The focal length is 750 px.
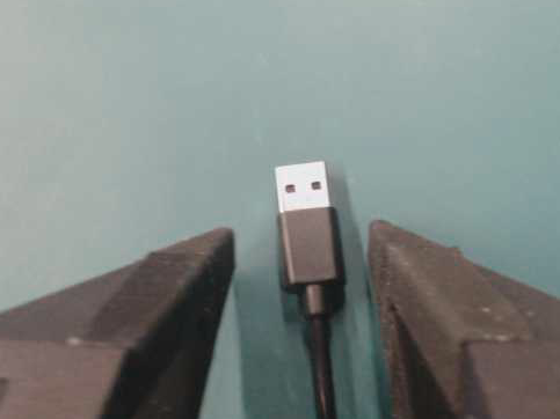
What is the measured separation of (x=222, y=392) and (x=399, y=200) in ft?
0.181

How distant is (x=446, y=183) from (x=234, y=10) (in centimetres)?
6.9

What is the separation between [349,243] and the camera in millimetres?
160

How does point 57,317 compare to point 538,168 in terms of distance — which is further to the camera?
point 538,168

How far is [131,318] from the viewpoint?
94 mm

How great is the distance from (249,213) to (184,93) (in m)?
0.037

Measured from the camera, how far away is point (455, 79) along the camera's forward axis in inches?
6.70

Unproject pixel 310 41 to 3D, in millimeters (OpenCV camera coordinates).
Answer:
(7, -40, 181)

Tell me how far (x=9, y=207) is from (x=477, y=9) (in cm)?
11.9

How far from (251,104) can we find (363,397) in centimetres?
7.3

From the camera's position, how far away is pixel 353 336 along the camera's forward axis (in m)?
0.156

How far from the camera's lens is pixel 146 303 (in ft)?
0.331

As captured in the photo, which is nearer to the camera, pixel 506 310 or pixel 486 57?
pixel 506 310

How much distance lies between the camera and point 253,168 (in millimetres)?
171

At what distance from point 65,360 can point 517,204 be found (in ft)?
0.349

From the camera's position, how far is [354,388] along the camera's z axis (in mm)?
149

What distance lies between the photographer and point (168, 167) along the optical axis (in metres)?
0.175

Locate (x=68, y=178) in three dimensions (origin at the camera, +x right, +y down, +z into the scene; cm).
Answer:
(-4.9, -0.7, 17.9)

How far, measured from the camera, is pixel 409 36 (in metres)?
0.176

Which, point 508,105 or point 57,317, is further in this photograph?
point 508,105

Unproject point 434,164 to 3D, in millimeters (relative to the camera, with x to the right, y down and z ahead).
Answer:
(33, -10, 163)
